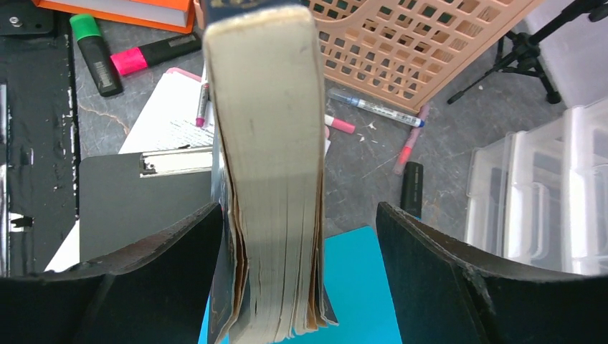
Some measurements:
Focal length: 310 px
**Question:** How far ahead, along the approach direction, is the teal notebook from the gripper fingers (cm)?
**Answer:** 4 cm

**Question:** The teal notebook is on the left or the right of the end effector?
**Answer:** right

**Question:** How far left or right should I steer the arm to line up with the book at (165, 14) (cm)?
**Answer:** 17 cm left

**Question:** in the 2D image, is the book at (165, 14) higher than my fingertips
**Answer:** yes

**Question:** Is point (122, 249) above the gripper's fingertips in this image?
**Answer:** no

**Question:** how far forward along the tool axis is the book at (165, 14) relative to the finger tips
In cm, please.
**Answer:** 31 cm

